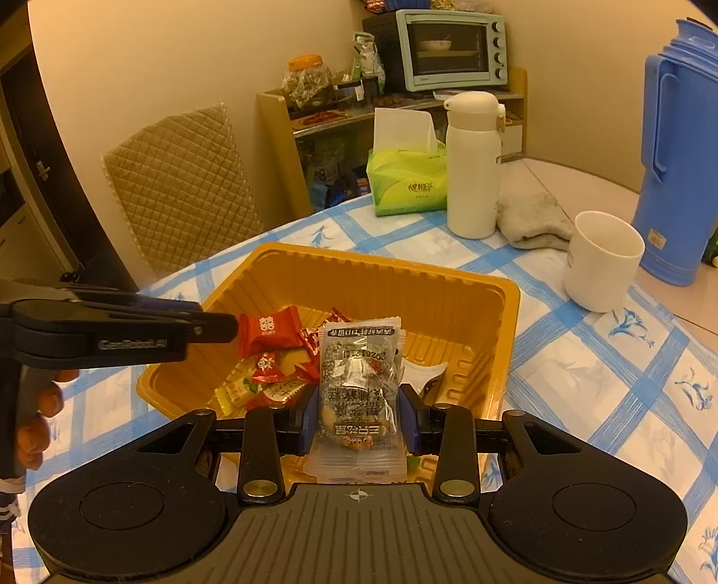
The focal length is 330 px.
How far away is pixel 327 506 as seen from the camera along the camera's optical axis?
53mm

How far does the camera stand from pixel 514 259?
1.241ft

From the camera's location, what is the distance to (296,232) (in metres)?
0.494

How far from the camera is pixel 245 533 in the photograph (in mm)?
44

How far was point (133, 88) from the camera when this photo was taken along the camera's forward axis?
0.764m

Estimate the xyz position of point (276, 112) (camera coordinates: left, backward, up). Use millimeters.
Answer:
(226, -797, 551)

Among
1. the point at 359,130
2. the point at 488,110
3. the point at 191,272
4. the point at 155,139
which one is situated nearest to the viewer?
the point at 488,110

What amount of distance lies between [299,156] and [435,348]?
733 mm

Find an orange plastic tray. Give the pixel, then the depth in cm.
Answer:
(509, 309), 24.0 cm

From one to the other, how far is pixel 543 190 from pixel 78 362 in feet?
2.087

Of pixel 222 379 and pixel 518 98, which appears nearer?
pixel 222 379

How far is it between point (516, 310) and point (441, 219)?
0.260 meters

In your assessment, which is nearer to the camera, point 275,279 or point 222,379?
point 222,379

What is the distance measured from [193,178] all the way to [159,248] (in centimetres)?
25.6

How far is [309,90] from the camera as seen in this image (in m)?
0.876

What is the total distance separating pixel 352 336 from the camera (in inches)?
6.15

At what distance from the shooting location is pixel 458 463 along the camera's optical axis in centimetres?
6.6

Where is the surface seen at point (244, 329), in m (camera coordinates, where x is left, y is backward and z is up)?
(0.116, -0.329, -0.020)
